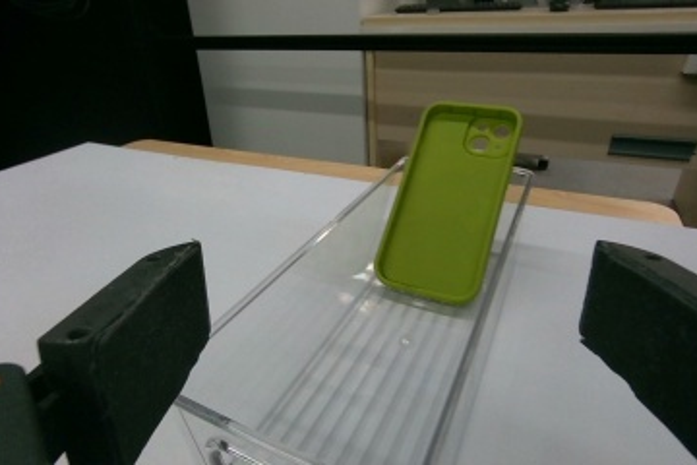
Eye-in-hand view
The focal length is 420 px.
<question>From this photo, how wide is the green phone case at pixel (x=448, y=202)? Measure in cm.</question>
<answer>about 7.6 cm</answer>
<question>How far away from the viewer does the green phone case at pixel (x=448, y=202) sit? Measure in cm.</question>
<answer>about 31.1 cm</answer>
